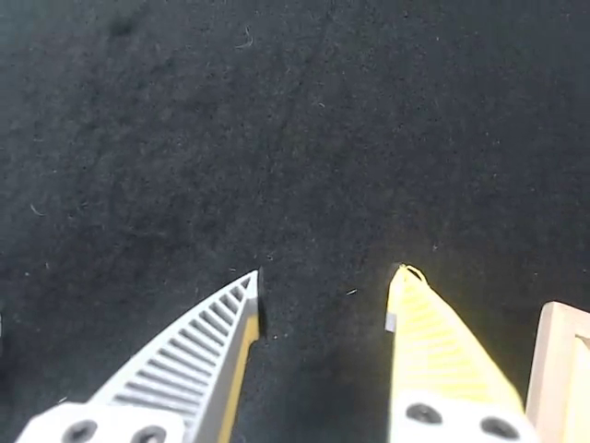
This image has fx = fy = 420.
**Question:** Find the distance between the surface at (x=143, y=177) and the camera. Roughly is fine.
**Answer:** about 174 millimeters

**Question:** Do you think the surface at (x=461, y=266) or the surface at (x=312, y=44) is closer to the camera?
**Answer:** the surface at (x=461, y=266)

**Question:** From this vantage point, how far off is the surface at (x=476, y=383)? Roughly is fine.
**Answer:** about 84 millimeters

